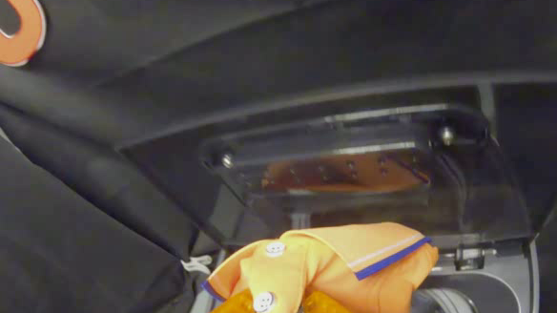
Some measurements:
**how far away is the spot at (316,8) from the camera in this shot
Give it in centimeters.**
38.2 cm or so.

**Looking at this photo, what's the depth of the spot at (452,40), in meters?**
About 0.378 m from the camera.

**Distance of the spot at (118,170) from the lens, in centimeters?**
Around 81.0 cm.

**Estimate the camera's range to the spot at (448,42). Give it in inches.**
Approximately 15.1 in.

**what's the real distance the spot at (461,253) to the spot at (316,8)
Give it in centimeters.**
Close to 39.2 cm.

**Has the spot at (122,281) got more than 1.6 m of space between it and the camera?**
no

